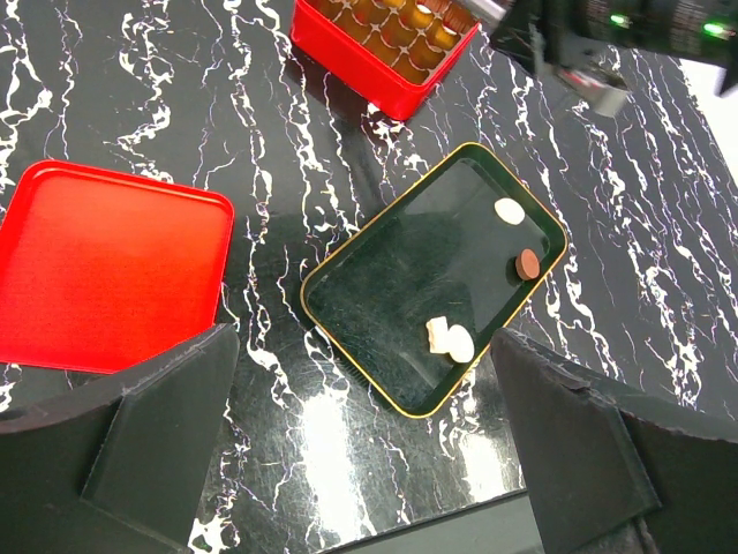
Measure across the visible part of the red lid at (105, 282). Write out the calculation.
Physical span: about 18.7 cm
Opposite edges: (89, 370), (126, 174)
Span in the image = sqrt((126 - 89)^2 + (370 - 174)^2) = 199 px
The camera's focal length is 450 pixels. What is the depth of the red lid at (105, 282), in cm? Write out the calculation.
Distance from the camera = focal length * physical span / span in the image = 450 * 18.7 / 199 = 42.3 cm
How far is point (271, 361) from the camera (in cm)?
42.6
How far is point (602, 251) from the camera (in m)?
0.60
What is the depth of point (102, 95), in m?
0.46
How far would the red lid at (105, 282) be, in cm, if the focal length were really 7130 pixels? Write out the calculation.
Distance from the camera = focal length * physical span / span in the image = 7130 * 18.7 / 199 = 670.0 cm
